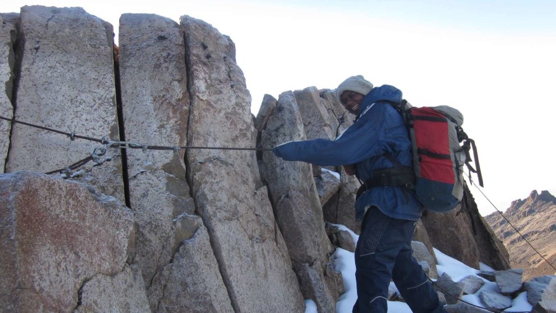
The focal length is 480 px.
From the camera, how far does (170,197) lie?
5617mm

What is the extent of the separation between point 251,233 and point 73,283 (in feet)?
8.46

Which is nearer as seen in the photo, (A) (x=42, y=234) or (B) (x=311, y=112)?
(A) (x=42, y=234)

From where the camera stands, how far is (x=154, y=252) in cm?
528

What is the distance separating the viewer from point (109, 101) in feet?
19.1

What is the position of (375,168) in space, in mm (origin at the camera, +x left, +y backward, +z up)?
(-1057, -5164, -128)

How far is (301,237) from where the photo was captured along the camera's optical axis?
680 centimetres

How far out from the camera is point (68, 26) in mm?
5961

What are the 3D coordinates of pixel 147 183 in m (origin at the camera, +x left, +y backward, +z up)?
(1.54, -5.59, -0.32)

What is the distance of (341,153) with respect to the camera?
16.4 ft

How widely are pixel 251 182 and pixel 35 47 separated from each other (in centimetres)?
315

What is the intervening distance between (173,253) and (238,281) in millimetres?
818

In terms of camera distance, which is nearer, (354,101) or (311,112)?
(354,101)

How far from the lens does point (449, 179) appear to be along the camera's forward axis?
4855 millimetres

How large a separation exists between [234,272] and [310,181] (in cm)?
244

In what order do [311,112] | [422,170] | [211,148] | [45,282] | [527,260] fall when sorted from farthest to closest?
[527,260]
[311,112]
[211,148]
[422,170]
[45,282]

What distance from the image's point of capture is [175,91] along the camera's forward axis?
6.20 m

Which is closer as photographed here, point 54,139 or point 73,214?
point 73,214

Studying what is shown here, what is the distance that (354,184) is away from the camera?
30.9ft

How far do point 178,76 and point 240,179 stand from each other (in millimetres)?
1590

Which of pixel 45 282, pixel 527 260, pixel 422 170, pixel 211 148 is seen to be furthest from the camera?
pixel 527 260

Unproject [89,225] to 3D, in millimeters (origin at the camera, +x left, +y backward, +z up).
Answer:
(1660, -4180, -603)

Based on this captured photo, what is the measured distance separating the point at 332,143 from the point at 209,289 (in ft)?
6.78
